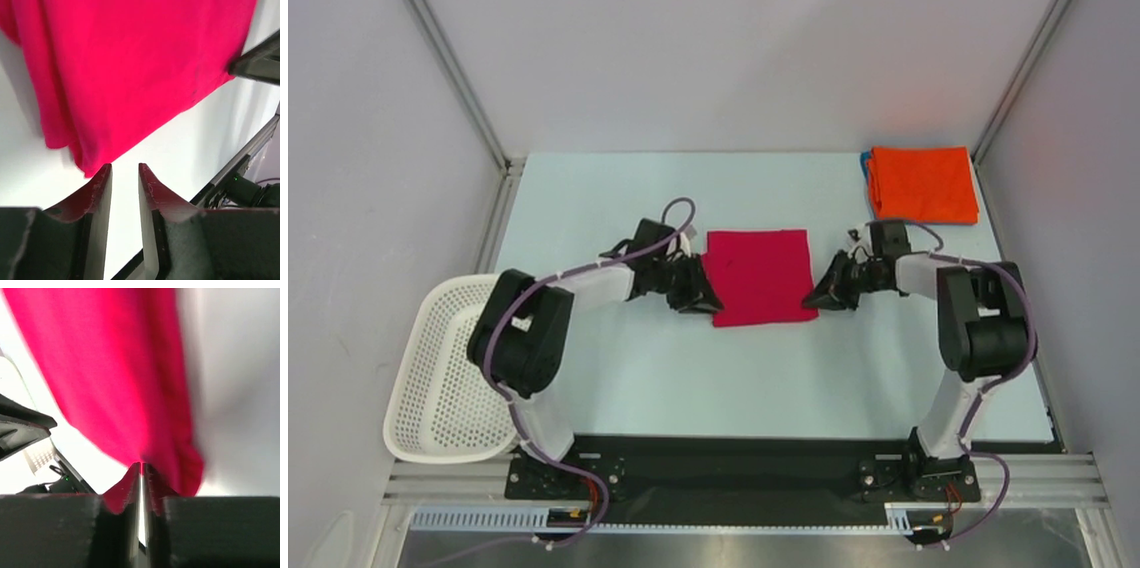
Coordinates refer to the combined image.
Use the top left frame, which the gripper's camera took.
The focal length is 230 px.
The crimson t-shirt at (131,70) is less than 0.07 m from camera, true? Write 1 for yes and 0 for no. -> 0
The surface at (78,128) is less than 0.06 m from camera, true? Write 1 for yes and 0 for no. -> 0
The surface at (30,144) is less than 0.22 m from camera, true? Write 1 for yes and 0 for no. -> 1
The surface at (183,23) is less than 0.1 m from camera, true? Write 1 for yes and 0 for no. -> 0
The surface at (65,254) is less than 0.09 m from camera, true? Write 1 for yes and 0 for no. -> 1
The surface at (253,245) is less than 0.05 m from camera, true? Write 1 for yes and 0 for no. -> 1
